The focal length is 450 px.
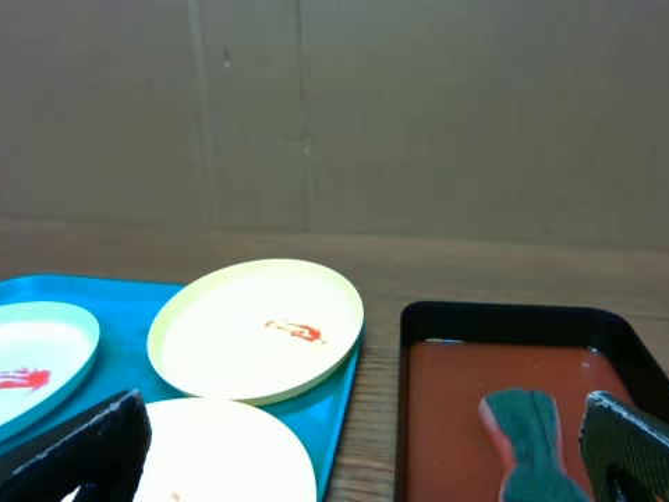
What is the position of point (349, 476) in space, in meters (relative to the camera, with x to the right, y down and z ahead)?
(0.010, 0.145, 0.290)

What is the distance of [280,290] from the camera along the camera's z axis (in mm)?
470

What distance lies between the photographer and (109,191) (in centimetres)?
70.8

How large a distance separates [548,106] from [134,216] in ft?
1.999

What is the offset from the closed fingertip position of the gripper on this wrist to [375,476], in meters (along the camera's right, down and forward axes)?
(0.021, 0.110, 0.194)

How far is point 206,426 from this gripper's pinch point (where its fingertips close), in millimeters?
253

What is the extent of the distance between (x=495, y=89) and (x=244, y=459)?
1.586 feet

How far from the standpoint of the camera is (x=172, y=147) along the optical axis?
0.656 metres

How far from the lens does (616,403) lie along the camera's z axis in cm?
8.1

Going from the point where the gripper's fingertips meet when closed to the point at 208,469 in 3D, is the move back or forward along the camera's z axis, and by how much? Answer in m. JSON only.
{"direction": "forward", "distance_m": 0.192}

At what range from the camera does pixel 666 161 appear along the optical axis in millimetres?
528

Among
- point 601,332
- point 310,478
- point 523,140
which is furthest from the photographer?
point 523,140

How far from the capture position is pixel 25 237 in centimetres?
67.7

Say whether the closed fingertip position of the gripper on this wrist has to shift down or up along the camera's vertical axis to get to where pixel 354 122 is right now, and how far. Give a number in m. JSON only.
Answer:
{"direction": "up", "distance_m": 0.203}

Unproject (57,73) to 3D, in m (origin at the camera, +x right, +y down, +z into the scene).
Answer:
(-0.383, -0.247, 0.647)

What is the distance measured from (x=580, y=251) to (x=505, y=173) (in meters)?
0.143

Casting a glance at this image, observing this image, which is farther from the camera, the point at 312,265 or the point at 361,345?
the point at 312,265

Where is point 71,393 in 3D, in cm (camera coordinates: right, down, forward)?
(-20.6, 11.3, 36.8)

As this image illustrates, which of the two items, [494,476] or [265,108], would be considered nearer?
[494,476]

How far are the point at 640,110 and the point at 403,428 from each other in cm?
47.4

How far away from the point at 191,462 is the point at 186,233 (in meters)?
0.428

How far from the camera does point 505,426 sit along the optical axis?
28.7cm

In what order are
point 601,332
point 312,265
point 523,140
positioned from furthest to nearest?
1. point 523,140
2. point 312,265
3. point 601,332

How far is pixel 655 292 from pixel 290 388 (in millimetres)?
415

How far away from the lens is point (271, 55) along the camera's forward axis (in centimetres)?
57.7

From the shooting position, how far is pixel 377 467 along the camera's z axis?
0.966 feet

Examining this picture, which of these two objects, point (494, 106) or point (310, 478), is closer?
point (310, 478)
